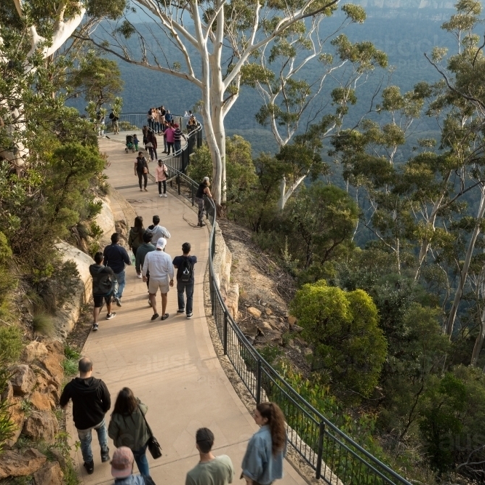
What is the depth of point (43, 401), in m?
6.375
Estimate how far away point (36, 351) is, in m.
7.121
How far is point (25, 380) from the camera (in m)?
6.223
